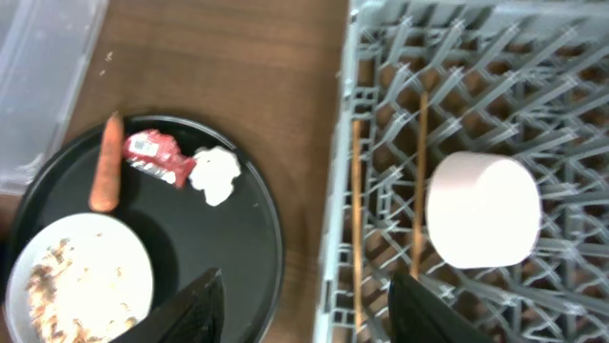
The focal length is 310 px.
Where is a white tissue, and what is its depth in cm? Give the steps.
Position in the image: (216, 170)
Opposite edges: (204, 193), (224, 148)
Size in the image = √((224 - 204)² + (193 - 148)²) = 49 px
Real size ≈ 6.3 cm
Depth = focal length · real size / size in the image = 310 · 6.3 / 49 = 39.9 cm
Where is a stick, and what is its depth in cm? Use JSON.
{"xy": [422, 147], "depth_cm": 37.6}
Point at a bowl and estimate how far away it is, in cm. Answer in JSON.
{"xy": [98, 233], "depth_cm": 40.8}
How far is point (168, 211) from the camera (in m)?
0.414
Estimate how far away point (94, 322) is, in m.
0.379
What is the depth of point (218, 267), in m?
0.396
